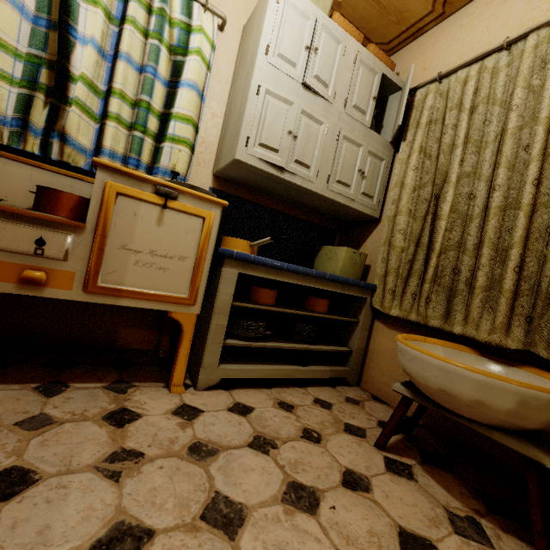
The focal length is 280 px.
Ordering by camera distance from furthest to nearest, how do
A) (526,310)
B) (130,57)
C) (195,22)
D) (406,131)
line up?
(406,131), (195,22), (130,57), (526,310)

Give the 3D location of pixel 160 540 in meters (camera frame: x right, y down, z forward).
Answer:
(-0.30, 0.69, 0.72)

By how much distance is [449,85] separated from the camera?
190cm

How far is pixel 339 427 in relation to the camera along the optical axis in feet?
4.87

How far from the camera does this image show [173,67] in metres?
1.79

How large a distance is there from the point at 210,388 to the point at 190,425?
1.25ft

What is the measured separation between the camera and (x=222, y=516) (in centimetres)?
82

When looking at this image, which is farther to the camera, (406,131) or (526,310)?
(406,131)

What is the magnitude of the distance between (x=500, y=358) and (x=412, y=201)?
113cm

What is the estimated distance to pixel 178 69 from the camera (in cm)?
178

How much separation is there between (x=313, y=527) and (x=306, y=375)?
1057 mm

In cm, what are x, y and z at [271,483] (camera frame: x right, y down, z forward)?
(-1, 75, 99)

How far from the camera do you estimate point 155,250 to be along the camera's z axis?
1.33 m

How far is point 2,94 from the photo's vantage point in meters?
1.44

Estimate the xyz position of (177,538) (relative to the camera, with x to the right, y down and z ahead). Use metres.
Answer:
(-0.26, 0.70, 0.73)

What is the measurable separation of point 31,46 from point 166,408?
203 cm

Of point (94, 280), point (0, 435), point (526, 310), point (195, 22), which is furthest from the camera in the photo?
point (195, 22)

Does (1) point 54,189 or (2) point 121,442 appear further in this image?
(1) point 54,189

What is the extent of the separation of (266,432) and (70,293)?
1084 millimetres

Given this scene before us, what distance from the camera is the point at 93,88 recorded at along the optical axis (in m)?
1.61

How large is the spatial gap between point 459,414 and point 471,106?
1784 mm

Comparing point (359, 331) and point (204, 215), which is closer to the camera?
point (204, 215)

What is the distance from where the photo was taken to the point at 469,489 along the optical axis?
47.4 inches
